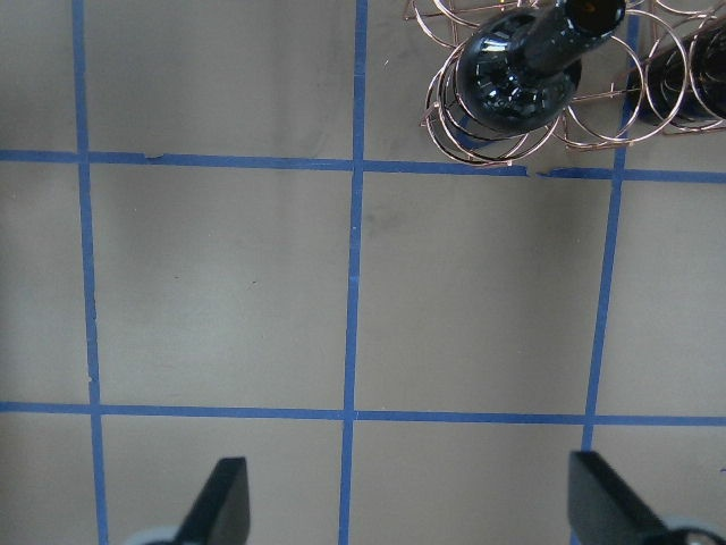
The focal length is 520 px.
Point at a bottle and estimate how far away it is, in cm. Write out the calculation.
Location: (517, 67)
Edges: (485, 22), (577, 81)
Apparent size = sqrt((577 - 485)^2 + (81 - 22)^2) = 109 px
True size: about 6.3 cm
Depth = focal length * true size / apparent size = 520 * 6.3 / 109 = 30.1 cm
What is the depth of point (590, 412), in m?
0.519
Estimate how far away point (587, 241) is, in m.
0.489
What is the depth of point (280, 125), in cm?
46.5
